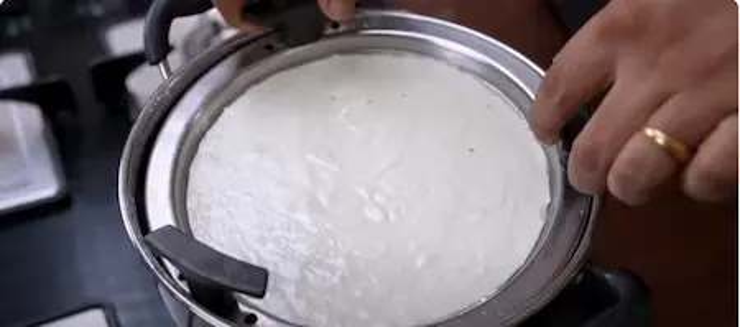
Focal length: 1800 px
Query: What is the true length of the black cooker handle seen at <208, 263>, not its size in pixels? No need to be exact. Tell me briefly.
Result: close to 6 centimetres
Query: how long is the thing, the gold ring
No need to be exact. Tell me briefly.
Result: Around 2 centimetres, longest side.
